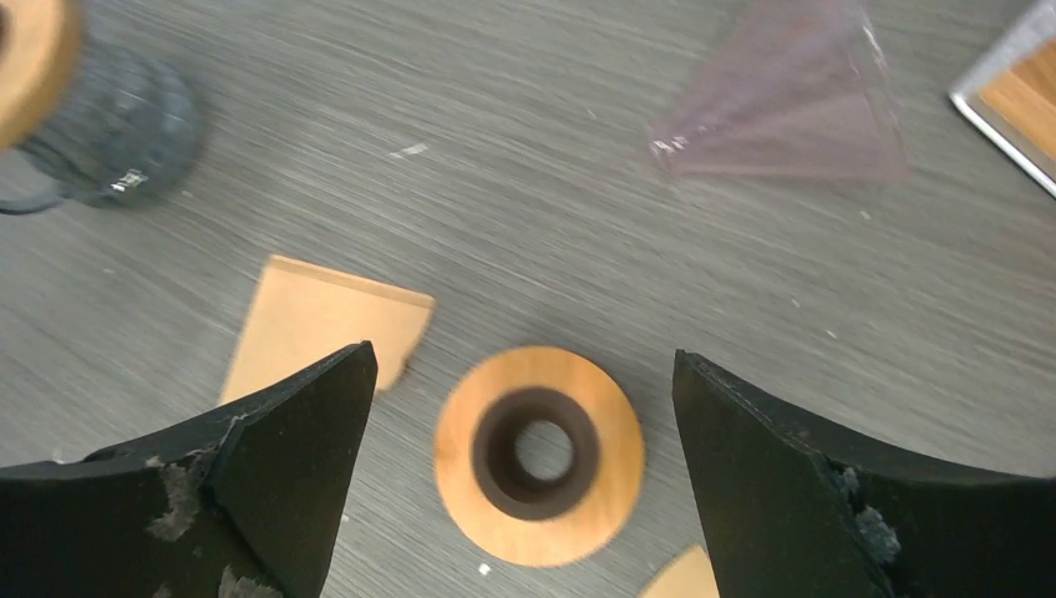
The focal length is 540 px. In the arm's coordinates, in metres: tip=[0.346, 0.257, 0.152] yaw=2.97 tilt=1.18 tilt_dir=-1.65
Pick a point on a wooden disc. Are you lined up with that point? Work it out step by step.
Wooden disc: pixel (552, 541)
Where the gripper would land if lowered straight down: (574, 402)
Offset right in the picture ≈ -0.012 m
Offset up in the picture ≈ -0.061 m
Picture right, in the arm's axes = (cos(yaw), sin(yaw)) = (cos(2.97), sin(2.97)) = (-0.985, 0.171)
Picture up, in the arm's axes = (-sin(yaw), cos(yaw)) = (-0.171, -0.985)
Move = offset right × picture right + offset up × picture up = -0.012 × (-0.985, 0.171) + (-0.061) × (-0.171, -0.985) = (0.022, 0.058) m
Goal = tip + move = (0.346, 0.257) + (0.022, 0.058) = (0.368, 0.315) m
Distance to move = √(0.022² + 0.058²) = 0.062 m
Lined up (within 0.02 m)? 0.062 ≥ 0.02, so no
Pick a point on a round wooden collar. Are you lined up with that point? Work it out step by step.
Round wooden collar: pixel (41, 59)
Where the gripper would land if lowered straight down: (574, 402)
Offset right in the picture ≈ -0.245 m
Offset up in the picture ≈ 0.161 m
Picture right, in the arm's axes = (cos(yaw), sin(yaw)) = (cos(2.97), sin(2.97)) = (-0.985, 0.171)
Picture up, in the arm's axes = (-sin(yaw), cos(yaw)) = (-0.171, -0.985)
Move = offset right × picture right + offset up × picture up = -0.245 × (-0.985, 0.171) + 0.161 × (-0.171, -0.985) = (0.214, -0.200) m
Goal = tip + move = (0.346, 0.257) + (0.214, -0.200) = (0.560, 0.057) m
Distance to move = √(0.214² + (-0.200)²) = 0.293 m
Lined up (within 0.02 m)? 0.293 ≥ 0.02, so no
